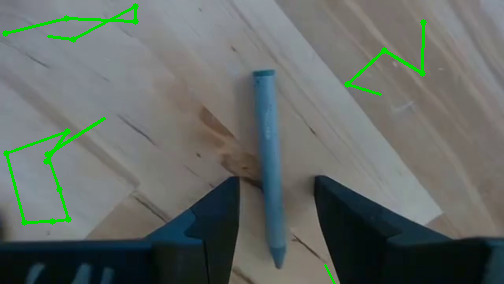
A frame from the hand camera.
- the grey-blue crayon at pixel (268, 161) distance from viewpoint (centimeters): 10
